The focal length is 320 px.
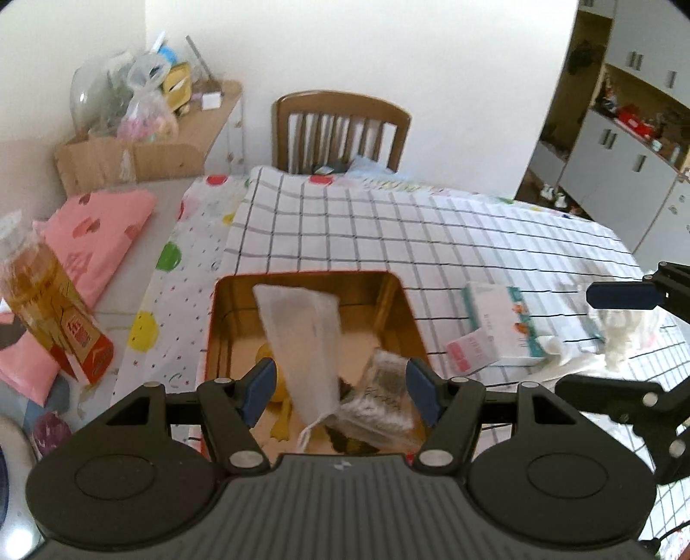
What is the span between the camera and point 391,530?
0.039m

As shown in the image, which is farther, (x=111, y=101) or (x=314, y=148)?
(x=314, y=148)

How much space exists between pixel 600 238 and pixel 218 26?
1.280 meters

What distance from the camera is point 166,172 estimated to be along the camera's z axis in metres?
0.514

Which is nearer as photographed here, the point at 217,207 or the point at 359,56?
the point at 217,207

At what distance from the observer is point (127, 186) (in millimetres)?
482

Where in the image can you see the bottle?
(48, 302)

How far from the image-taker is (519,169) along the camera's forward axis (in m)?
1.310

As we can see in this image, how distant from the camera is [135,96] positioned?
44.6 cm

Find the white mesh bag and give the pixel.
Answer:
[298,340]

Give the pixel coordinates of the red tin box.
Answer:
(224,330)

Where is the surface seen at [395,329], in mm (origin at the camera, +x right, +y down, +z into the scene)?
(55, 44, 326)

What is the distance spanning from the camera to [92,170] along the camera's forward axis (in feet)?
1.500

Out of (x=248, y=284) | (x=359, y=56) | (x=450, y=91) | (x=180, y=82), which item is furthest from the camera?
(x=450, y=91)

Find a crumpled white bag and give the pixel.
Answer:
[621, 340]

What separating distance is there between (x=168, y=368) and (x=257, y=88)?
3.359 ft

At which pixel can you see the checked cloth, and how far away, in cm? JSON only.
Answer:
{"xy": [431, 233], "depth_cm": 48.5}

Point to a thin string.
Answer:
(308, 433)

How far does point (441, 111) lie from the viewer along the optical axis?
1088 millimetres

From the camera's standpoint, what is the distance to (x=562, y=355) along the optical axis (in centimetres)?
33.4

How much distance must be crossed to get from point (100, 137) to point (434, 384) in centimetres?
66.4

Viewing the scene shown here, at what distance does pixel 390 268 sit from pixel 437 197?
0.230m

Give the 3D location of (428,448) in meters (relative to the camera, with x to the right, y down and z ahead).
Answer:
(0.019, 0.035, 0.063)
